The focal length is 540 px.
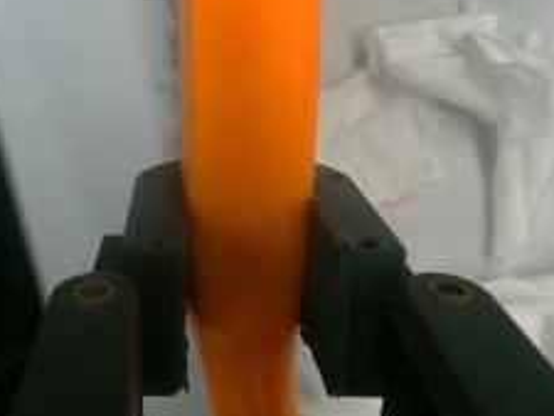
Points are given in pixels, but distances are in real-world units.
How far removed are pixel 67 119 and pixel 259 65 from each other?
10.7 cm

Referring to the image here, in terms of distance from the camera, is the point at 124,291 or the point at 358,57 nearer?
the point at 124,291

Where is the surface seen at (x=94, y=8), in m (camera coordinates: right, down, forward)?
(-0.061, -0.067, 0.169)

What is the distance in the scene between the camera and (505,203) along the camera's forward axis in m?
0.158

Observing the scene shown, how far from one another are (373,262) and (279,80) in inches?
1.23

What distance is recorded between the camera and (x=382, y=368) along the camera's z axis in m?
0.083

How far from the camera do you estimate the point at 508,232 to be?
0.517 ft

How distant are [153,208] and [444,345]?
4.8 centimetres

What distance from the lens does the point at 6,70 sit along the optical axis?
170mm

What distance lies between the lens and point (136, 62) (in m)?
0.168

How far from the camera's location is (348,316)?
8.0 centimetres

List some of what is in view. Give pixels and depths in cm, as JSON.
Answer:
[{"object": "hand brush", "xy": [249, 67], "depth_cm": 8.3}]

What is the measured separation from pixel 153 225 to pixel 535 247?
0.378 ft

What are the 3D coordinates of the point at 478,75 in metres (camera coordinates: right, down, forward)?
(0.056, -0.038, 0.159)

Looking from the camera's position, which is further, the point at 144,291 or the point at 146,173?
the point at 146,173

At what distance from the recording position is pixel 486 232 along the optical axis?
15.8 centimetres

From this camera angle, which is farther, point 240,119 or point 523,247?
point 523,247

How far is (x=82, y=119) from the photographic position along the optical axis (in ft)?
0.548
